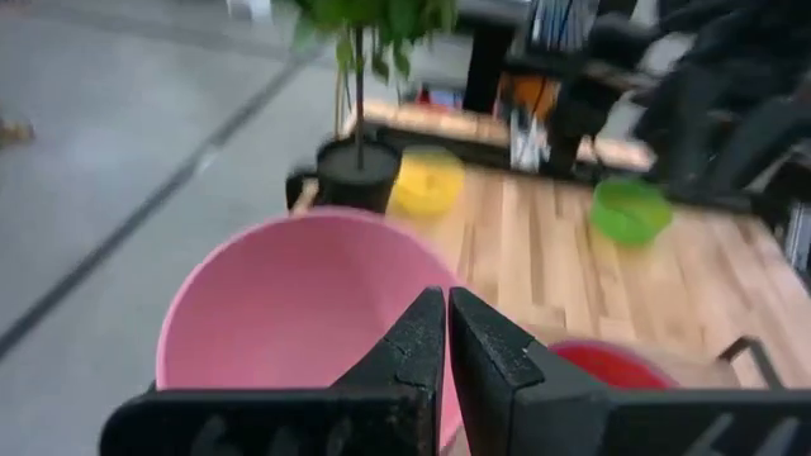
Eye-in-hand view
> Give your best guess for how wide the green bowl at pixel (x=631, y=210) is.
About 11.5 cm.
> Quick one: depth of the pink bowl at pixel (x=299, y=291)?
Close to 25.7 cm.
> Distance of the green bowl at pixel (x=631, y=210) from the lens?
66.3 cm.
